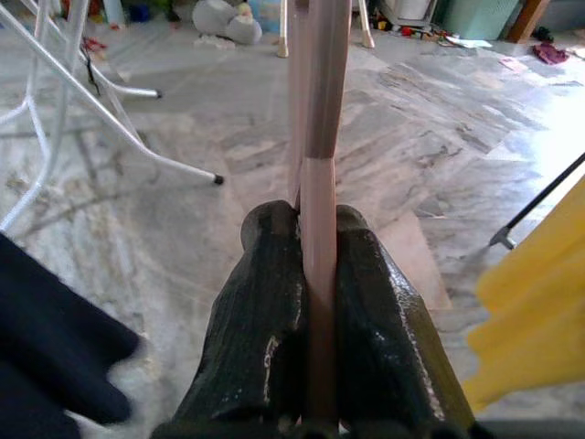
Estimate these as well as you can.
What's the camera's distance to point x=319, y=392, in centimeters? The depth is 6.4 cm.
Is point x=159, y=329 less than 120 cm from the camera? Yes.
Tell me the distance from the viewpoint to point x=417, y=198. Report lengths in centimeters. Maybe 117.6 cm.
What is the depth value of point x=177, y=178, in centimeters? Around 111.2 cm.
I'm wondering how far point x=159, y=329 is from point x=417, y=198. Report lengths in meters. 0.830 m or so.
